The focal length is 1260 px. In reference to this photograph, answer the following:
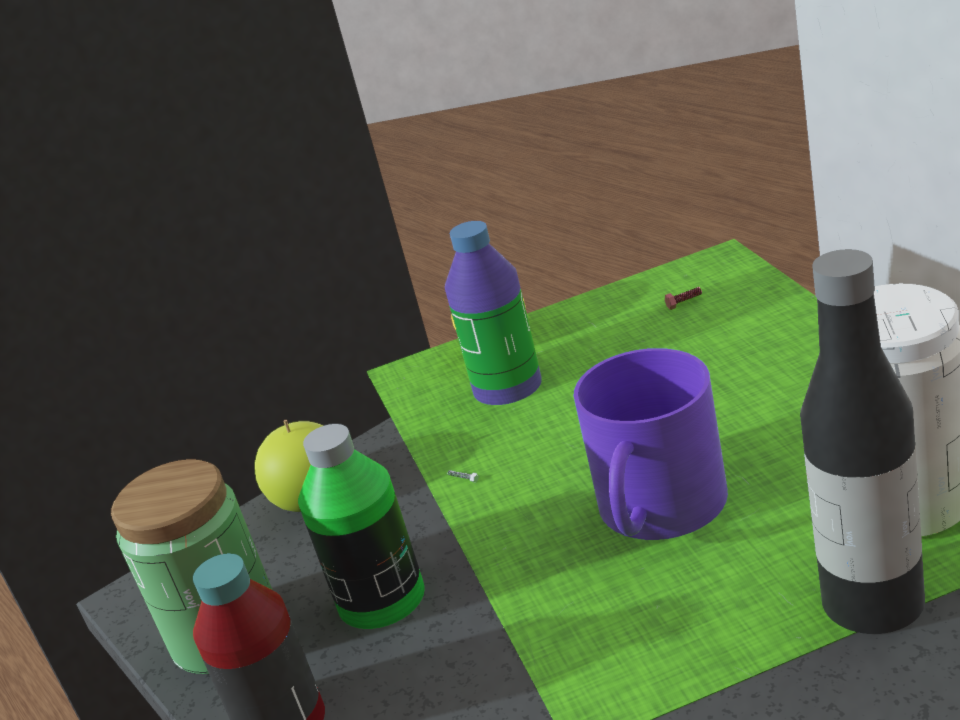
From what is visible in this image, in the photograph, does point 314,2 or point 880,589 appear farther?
point 314,2

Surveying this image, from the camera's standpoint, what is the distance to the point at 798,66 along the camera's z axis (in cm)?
356.8

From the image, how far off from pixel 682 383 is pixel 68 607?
77.7 centimetres

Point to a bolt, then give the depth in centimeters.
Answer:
[681, 297], 111.6 centimeters

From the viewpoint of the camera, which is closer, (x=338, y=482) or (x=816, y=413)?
(x=816, y=413)

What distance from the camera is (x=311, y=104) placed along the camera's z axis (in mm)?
1338

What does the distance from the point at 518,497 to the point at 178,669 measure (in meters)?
0.268

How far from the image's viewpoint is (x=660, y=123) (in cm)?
343.0

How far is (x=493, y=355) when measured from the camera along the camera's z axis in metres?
1.021

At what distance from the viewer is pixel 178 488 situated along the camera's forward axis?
2.637 ft

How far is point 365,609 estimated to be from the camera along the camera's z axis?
832 mm

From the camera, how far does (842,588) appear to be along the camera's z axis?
72.8 centimetres

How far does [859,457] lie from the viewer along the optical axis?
673mm

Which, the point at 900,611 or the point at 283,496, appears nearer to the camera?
the point at 900,611

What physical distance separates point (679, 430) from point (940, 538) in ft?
0.578

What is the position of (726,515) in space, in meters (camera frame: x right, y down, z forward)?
(0.169, 0.106, 0.858)

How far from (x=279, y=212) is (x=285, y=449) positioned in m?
0.473

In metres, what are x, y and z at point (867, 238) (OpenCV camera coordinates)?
(0.405, -0.127, 1.312)
